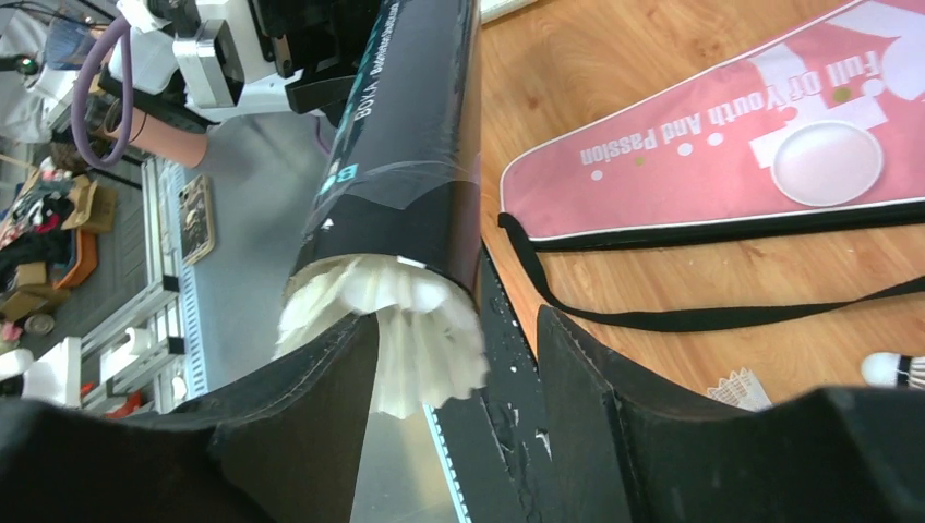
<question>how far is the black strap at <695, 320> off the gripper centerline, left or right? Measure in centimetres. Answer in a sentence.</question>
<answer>The left/right gap between the gripper fingers and the black strap at <695, 320> measures 19.8 cm to the right.</answer>
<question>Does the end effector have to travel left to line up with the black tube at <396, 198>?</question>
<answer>Yep.</answer>
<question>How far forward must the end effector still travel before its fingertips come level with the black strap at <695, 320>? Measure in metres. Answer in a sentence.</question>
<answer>The approach depth from the fingertips to the black strap at <695, 320> is about 0.122 m.</answer>
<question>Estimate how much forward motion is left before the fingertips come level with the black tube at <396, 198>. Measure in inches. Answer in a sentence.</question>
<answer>Depth-wise, along the approach, the black tube at <396, 198> lies in front of the fingers by 1.2 in.</answer>
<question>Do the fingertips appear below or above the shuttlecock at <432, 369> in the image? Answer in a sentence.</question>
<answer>In the image, the fingertips are above the shuttlecock at <432, 369>.</answer>
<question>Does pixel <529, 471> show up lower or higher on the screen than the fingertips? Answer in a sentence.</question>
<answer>In the image, pixel <529, 471> appears lower than the fingertips.</answer>
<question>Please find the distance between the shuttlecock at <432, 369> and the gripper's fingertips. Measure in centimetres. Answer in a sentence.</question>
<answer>Distance from the claw tips to the shuttlecock at <432, 369> is estimated at 2.3 cm.</answer>
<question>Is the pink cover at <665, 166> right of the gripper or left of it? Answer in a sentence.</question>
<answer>Compared with the jaws, the pink cover at <665, 166> is off to the right.</answer>
